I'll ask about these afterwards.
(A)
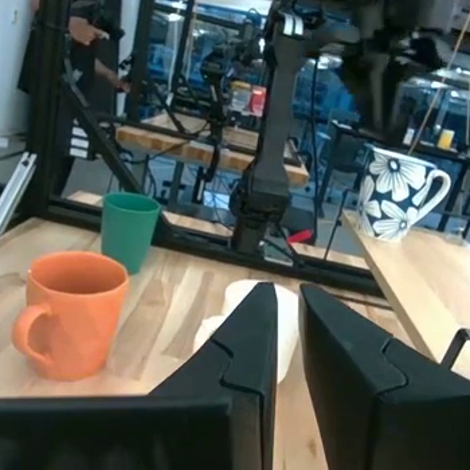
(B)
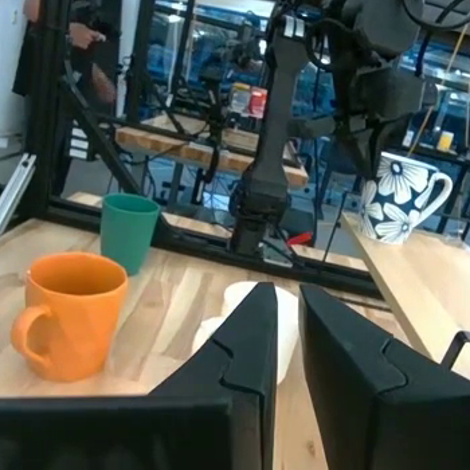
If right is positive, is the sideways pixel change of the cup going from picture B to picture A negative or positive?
positive
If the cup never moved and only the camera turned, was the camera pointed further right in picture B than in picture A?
yes
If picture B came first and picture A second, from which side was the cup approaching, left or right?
left
